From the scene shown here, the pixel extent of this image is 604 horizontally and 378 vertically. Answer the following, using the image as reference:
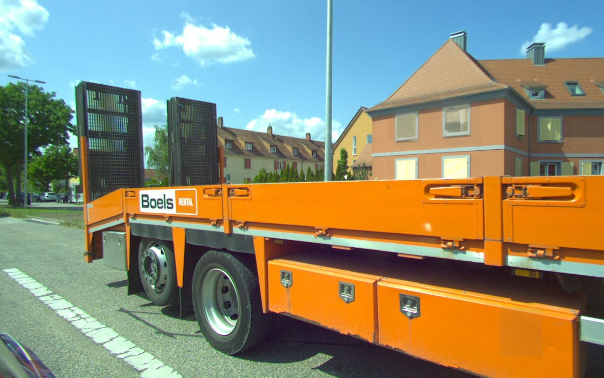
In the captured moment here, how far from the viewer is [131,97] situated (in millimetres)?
6208

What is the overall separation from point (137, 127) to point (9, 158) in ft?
106

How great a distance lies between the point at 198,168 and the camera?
23.0 feet

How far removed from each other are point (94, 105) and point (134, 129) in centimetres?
68

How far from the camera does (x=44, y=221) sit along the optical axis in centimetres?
1832

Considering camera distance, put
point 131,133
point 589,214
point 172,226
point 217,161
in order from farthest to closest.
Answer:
point 217,161, point 131,133, point 172,226, point 589,214

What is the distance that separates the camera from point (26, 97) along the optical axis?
94.0ft

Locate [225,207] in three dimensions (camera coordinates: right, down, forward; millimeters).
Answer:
(-658, 152, 3070)

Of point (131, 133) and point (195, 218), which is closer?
point (195, 218)

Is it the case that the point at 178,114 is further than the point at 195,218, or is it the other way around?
the point at 178,114

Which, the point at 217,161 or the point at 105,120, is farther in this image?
the point at 217,161

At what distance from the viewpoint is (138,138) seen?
6223mm

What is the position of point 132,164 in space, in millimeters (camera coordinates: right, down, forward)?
(-2911, -410, 6173)

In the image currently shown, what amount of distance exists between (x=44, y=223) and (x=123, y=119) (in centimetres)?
1513

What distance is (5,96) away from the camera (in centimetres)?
2948

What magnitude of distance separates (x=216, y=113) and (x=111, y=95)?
6.53 ft

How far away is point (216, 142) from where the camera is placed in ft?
24.4

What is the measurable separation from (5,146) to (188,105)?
31.6 m

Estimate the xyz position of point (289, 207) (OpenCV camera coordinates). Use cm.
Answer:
(-9, 13, 256)

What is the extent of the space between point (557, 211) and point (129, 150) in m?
6.17

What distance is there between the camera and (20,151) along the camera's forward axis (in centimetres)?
3190

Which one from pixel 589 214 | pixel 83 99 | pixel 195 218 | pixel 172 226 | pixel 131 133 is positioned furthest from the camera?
pixel 131 133

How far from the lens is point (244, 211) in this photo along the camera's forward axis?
9.53 feet
